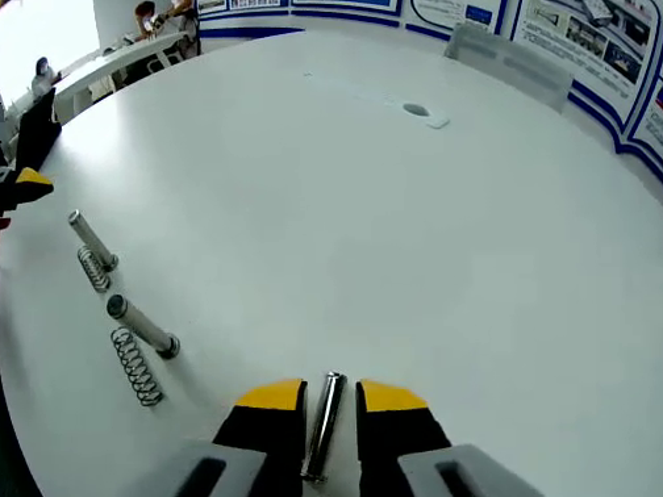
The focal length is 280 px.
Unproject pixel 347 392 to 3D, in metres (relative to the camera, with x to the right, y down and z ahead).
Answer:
(0.009, 0.078, 0.136)

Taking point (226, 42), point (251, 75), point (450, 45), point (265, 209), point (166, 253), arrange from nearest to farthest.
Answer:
point (166, 253)
point (265, 209)
point (251, 75)
point (450, 45)
point (226, 42)

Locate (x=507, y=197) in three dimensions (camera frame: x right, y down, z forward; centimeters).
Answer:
(18.4, -5.4, 24.7)

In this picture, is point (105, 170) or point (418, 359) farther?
point (105, 170)

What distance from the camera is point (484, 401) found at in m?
0.130

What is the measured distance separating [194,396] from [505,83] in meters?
0.982

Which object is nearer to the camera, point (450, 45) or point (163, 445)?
point (163, 445)

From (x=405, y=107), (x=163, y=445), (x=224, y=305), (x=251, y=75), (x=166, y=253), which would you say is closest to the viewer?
(x=163, y=445)

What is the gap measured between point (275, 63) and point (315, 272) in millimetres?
515

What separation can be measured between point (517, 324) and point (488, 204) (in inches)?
4.87

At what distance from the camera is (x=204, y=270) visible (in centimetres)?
17.8

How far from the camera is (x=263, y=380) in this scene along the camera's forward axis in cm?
13.7

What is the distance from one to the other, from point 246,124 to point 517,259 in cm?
32.3

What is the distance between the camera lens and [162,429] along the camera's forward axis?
0.111 meters

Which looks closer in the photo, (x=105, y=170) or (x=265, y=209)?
(x=265, y=209)

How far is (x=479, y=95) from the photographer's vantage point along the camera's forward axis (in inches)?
18.24

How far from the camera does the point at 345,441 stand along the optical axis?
0.119m

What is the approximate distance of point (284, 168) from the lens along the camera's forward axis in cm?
24.8

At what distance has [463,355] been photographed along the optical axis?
0.489 feet

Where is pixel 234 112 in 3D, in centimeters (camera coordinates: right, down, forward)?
(-13.0, -18.4, 32.7)

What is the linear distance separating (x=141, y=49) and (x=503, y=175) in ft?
7.281

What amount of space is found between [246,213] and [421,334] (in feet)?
0.510

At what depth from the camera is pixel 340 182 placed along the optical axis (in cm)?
24.0
